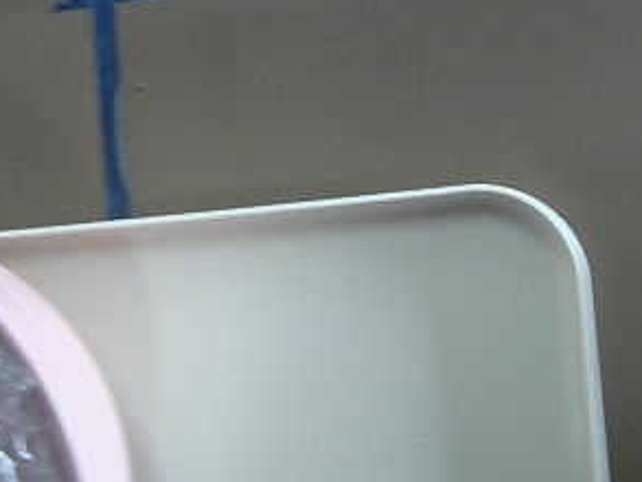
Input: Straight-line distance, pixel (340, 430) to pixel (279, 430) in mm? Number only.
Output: 21
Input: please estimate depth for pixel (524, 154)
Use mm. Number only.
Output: 350
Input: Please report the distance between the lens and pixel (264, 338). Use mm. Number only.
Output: 351
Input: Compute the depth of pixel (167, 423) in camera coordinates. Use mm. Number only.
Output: 360
